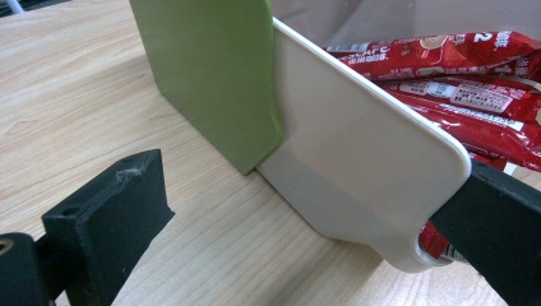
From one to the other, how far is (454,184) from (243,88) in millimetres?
93

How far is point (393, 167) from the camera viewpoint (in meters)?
0.083

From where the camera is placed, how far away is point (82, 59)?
26.5 cm

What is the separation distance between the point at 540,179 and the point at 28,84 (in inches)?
16.59

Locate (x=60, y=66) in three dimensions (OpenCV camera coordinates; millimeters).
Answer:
(-195, -80, 257)

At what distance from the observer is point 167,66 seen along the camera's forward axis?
0.192m

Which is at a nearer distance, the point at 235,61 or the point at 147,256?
the point at 235,61

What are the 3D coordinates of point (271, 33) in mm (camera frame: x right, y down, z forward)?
(1, -43, 99)

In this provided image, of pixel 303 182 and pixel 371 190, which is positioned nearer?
pixel 371 190

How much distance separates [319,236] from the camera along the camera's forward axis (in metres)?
0.171

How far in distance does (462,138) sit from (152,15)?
0.581 ft

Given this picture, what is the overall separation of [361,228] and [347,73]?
73mm

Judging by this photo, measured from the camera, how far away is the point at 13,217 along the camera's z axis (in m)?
0.168

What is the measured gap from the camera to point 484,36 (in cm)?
14.1

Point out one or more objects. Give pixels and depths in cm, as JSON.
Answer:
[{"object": "sachets", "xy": [459, 83], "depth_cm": 14.4}, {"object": "white side wall", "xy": [357, 166], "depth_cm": 9.5}]

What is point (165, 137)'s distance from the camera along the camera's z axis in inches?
8.36

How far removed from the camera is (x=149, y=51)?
203 mm

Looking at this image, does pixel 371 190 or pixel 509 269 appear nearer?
pixel 509 269
